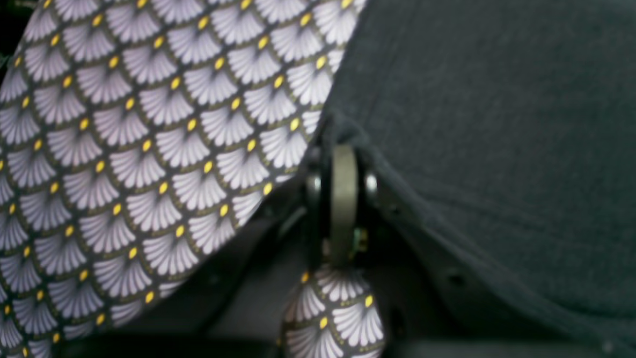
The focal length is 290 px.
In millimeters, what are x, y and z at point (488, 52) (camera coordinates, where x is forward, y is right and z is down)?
(169, 102, -75)

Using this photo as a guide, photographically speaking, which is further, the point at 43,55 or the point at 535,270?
the point at 43,55

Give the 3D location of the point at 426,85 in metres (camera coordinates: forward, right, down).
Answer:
(0.170, 0.064, -0.055)

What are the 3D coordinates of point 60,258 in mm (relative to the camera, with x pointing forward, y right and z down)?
(171, -146, 46)

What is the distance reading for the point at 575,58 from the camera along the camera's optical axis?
0.543 feet

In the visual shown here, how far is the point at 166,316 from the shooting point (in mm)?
53

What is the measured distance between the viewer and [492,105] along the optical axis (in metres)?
0.167

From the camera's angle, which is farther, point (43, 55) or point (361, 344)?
point (43, 55)

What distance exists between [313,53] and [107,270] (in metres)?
0.172

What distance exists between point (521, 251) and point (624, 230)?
0.062 metres

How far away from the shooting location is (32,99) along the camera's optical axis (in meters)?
0.180

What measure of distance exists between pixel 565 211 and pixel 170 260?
228 mm

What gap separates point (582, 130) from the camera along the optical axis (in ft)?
0.530

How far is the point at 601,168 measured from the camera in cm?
15.9

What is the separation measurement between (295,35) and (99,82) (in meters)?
0.120

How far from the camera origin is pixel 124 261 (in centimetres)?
16.9

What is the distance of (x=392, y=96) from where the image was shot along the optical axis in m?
0.170

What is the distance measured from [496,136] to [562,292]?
0.096 m

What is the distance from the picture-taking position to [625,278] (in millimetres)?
153

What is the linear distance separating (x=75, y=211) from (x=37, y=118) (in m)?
0.060
